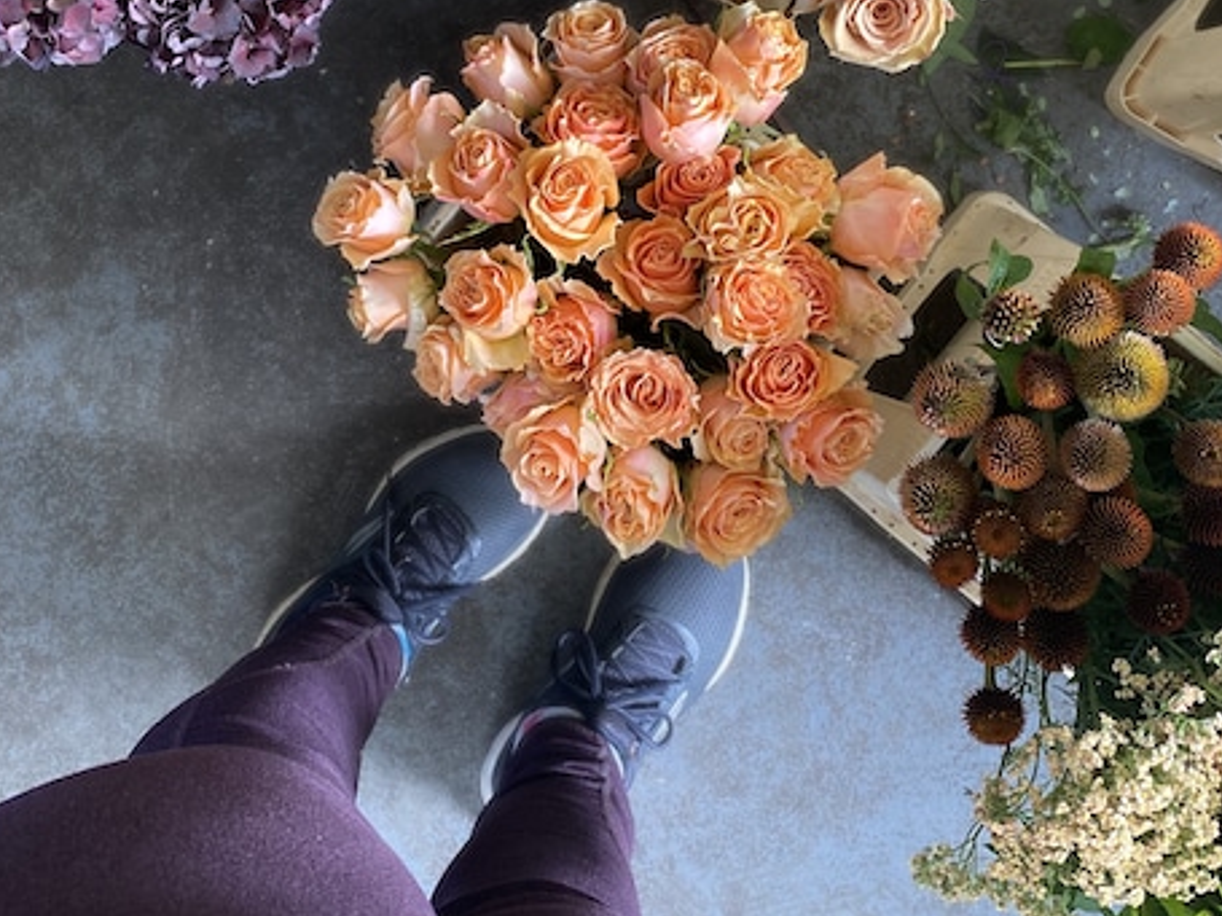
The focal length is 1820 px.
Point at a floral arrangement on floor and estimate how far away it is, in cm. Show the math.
Pixel: (635, 267)
Opposite edges: (382, 100), (876, 433)
Span in the image = √((876 - 382)² + (433 - 100)²) = 596 px
True span ≈ 27.6 cm
Depth = focal length · true span / span in the image = 1820 · 27.6 / 596 = 84.3 cm
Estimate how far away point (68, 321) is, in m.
1.241
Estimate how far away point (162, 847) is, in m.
0.695
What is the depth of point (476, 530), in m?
1.183
